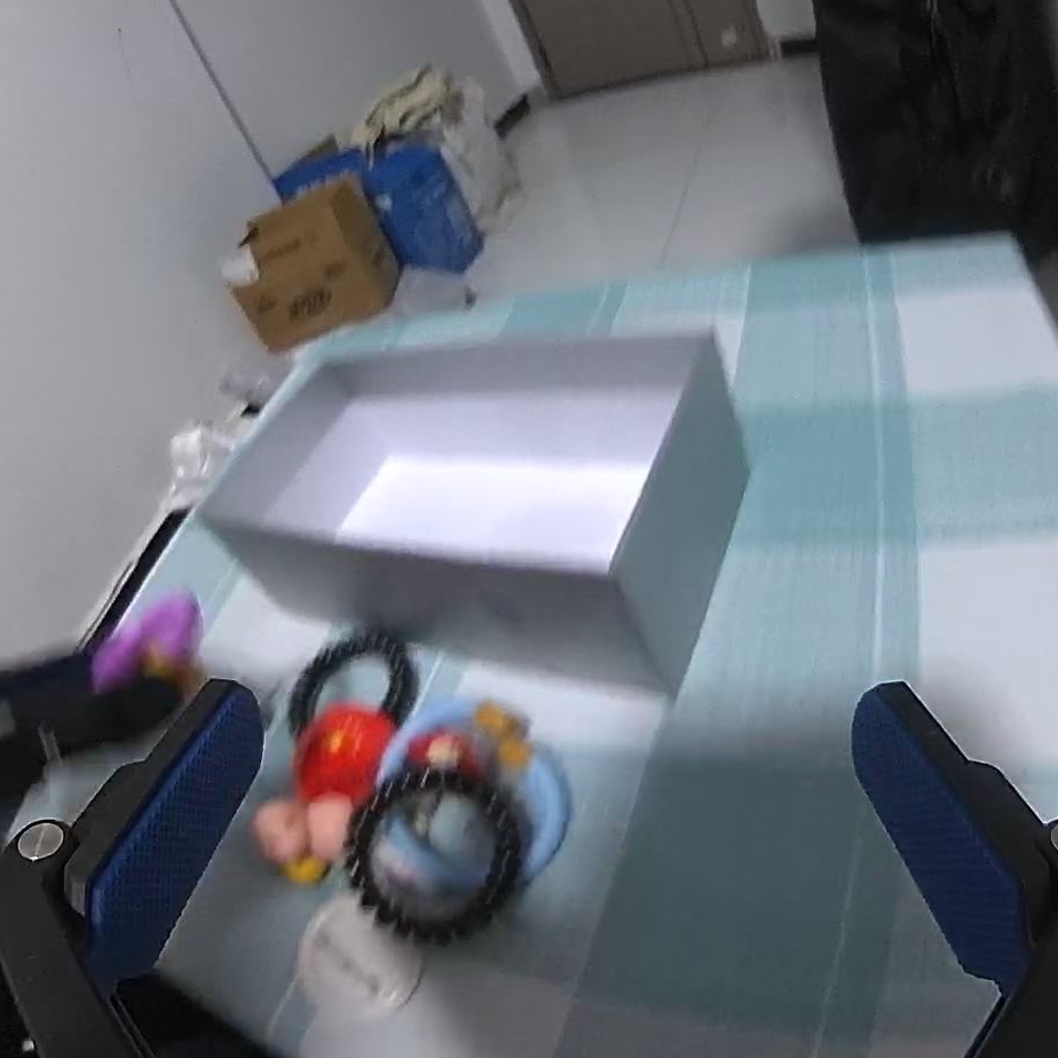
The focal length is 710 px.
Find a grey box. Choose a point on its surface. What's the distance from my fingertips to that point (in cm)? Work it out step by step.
Where the fingertips would meet: pixel (567, 674), depth: about 12.9 cm
Grey box: pixel (534, 504), depth: about 27.7 cm
Ahead = object depth - fingertip depth = 27.7 - 12.9 = 14.8 cm
Right of the fingertips: about -1.2 cm
Down from the fingertips: about -2.7 cm
Straight-line distance = sqrt(ahead^2 + right^2 + down^2) = sqrt(14.8^2 + (-1.2)^2 + (-2.7)^2) = 15.1 cm
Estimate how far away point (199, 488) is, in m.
1.103
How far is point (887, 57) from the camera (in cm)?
35.4
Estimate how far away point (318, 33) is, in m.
1.399
